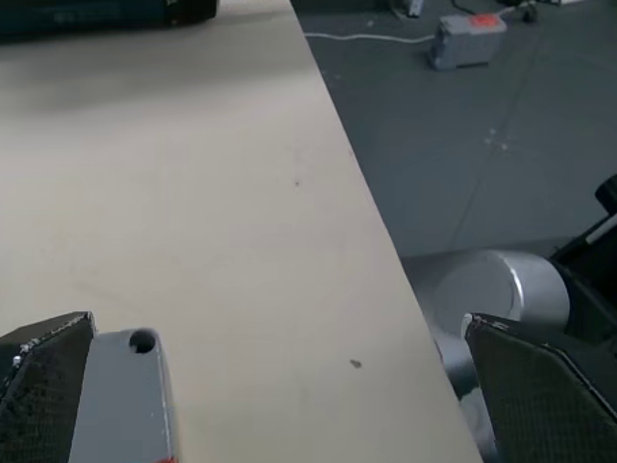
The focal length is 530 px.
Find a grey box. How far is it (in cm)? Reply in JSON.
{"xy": [467, 38], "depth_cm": 136.8}
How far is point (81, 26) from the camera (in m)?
0.303
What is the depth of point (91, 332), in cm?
10.2
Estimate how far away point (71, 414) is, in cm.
8.9
